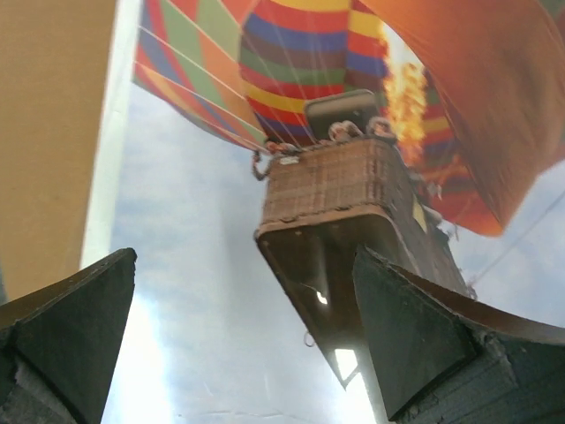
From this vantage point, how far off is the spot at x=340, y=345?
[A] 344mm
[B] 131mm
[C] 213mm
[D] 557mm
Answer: C
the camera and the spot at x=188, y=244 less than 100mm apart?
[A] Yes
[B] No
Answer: B
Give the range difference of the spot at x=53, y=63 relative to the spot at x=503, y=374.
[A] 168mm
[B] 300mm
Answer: A
